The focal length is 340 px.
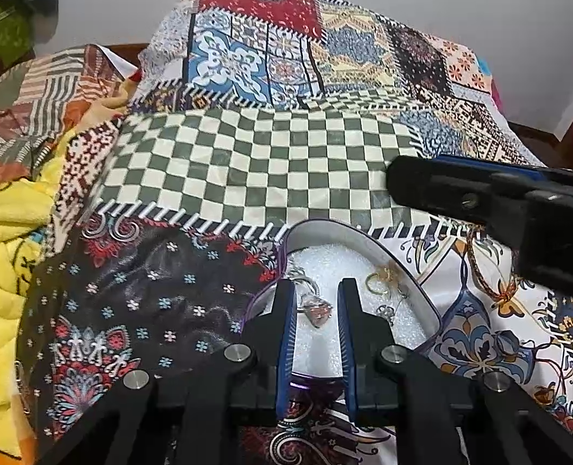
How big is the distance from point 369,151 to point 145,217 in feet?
0.567

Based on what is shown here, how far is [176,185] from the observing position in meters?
0.218

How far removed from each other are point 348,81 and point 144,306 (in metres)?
0.448

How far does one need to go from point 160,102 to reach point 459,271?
1.212ft

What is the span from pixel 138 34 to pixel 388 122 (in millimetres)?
1376

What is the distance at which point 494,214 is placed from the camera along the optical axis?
0.075 m

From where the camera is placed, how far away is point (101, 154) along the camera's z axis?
0.872ft

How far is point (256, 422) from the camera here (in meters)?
0.069

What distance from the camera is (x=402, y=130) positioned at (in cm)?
26.5

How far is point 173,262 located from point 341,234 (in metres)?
0.103

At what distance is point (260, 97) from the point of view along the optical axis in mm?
433

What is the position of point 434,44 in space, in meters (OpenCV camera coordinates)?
(0.343, -0.443, 0.642)

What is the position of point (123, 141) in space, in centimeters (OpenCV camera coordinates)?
(-13.3, -7.0, 23.8)

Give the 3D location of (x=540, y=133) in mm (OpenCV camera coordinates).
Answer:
(1725, -654, 1717)

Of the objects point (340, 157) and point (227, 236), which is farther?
point (340, 157)

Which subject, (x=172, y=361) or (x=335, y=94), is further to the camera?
(x=335, y=94)

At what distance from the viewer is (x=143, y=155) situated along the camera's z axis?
0.728ft

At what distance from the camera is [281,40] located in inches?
19.74

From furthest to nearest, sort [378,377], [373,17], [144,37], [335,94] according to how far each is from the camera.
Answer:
[144,37] > [373,17] > [335,94] > [378,377]

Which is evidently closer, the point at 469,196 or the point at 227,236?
the point at 469,196

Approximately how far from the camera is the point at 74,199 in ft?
0.798

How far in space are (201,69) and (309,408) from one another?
0.409m

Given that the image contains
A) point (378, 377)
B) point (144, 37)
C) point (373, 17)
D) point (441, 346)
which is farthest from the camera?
point (144, 37)
